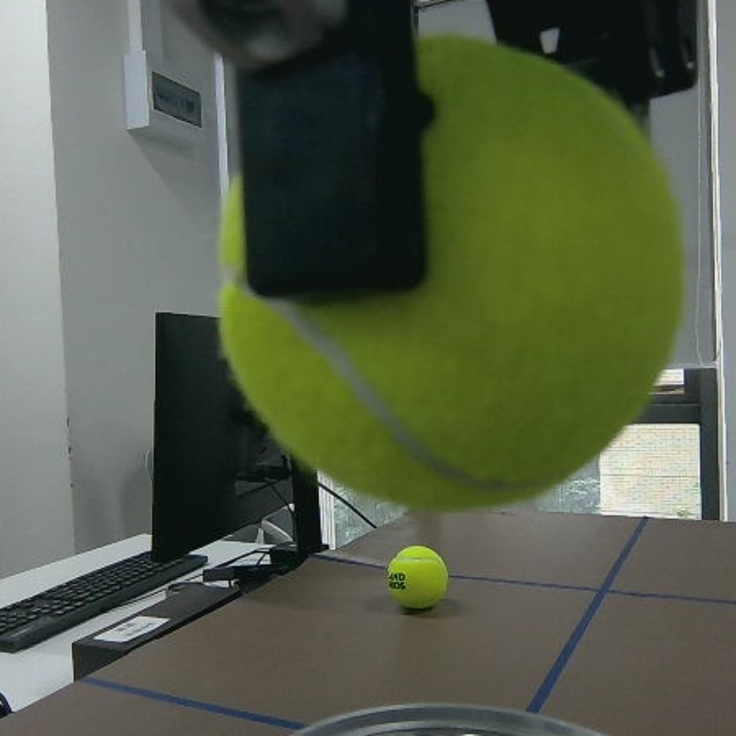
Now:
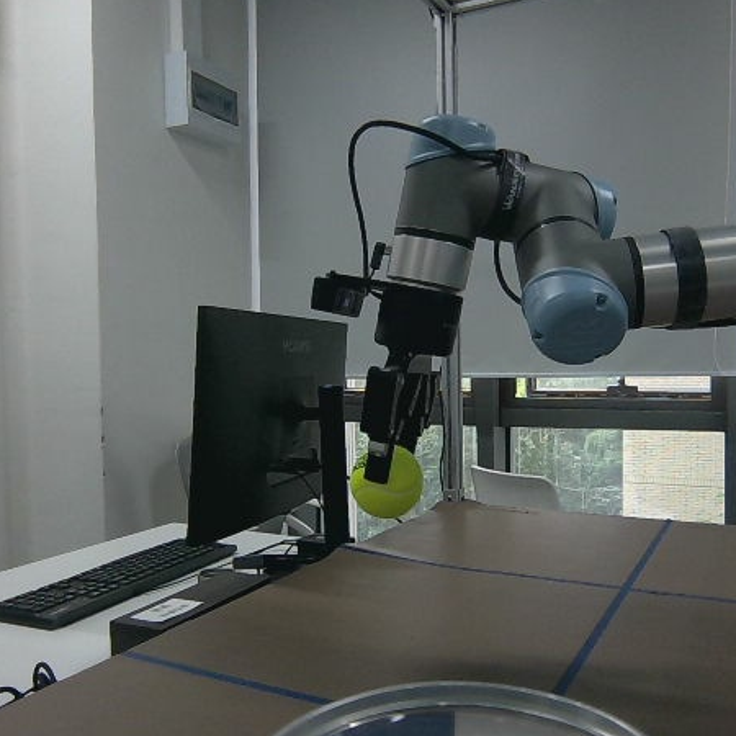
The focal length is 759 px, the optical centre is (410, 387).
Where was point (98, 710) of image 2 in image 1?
out of view
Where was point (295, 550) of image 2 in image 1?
[267, 559]
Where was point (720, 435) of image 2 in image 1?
[695, 428]
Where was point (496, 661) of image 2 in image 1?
[472, 674]
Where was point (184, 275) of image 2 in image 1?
[149, 280]
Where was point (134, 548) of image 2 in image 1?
[101, 563]
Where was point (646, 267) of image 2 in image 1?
moved
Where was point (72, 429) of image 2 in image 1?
[38, 440]
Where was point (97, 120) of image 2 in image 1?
[54, 123]
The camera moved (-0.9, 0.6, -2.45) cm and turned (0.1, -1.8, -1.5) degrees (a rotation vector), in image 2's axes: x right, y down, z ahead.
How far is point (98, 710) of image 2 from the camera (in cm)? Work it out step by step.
In image 1: out of view, so can't triangulate
Estimated depth ≈ 60.7 cm
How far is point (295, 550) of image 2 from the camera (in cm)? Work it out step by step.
In image 1: (267, 559)
Lens distortion: small
Corrected for the turn = (267, 559) rotated by (-0.1, 1.8, 1.5) degrees = (287, 556)
Shift in x = 287 - 295 = -8 px, too small to triangulate
Estimated depth ≈ 145.6 cm
